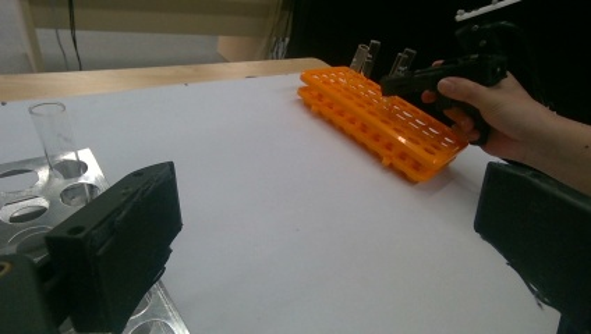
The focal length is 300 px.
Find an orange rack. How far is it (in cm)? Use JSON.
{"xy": [417, 145], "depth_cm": 37.7}
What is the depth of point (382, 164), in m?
0.410
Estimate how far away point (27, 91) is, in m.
0.364
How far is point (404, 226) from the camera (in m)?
0.328
